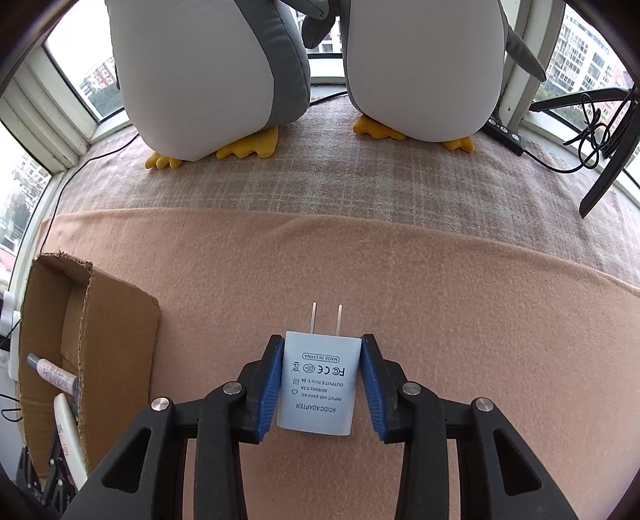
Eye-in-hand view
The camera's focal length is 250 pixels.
From where this photo was taken, how far away is the white AC adapter at (318,384), in inches? Use a full sentence.

Looking through the camera, the white AC adapter at (318,384) is about 4.1 inches away.

Which sits further from the lens, pixel (241,258) or pixel (277,162)? Use a full sentence.

In terms of distance to the camera, between pixel (277,162) and pixel (241,258) the larger belongs to pixel (277,162).

Measure how far pixel (241,258) and the white AC adapter at (318,384) are from each other. In inches, please. Use a full sentence.

Going straight from pixel (241,258) to the white AC adapter at (318,384) covers 3.5 inches.

Which is at less depth: pixel (333,101) or pixel (454,431)? Use a full sentence.

Weighing pixel (333,101) against pixel (454,431) for camera distance, the nearer is pixel (454,431).

